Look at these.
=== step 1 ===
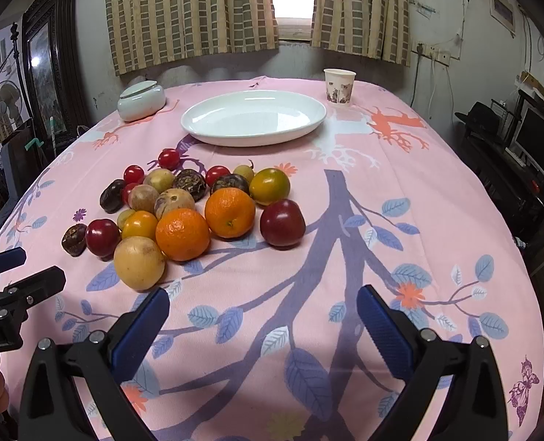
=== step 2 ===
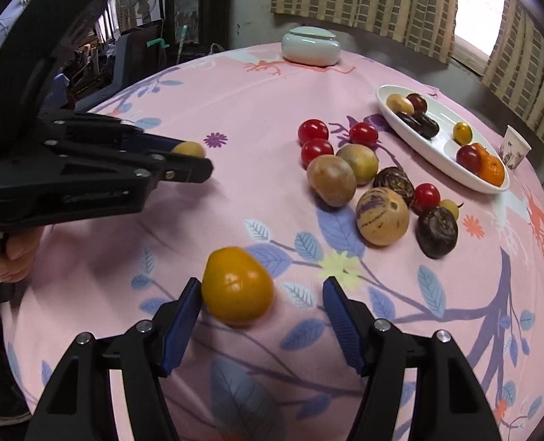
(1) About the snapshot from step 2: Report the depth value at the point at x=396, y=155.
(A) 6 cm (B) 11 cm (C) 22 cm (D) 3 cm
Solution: C
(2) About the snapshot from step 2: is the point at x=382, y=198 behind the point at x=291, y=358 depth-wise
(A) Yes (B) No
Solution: A
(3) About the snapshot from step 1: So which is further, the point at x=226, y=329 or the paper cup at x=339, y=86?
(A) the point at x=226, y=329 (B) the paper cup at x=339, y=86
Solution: B
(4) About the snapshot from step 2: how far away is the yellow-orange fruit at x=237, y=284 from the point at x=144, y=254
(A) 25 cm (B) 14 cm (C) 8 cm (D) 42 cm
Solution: C
